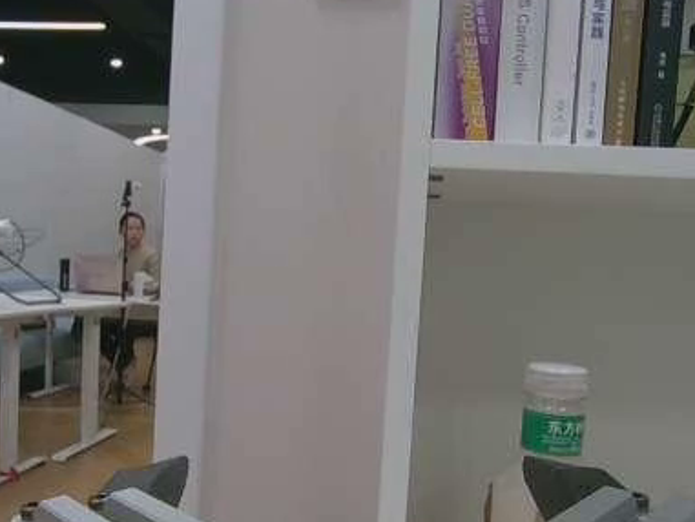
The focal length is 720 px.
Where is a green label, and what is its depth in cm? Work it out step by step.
Position in the image: (546, 433)
Opposite edges: (523, 430), (582, 437)
Size in pixels = √((582 − 523)² + (437 − 430)²) = 59 px
Actual size ≈ 3.8 cm
Depth = focal length × actual size ÷ size in pixels = 720 × 3.8 ÷ 59 = 46.4 cm
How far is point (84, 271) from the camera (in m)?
4.542
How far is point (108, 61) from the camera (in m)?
6.487
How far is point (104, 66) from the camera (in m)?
6.496
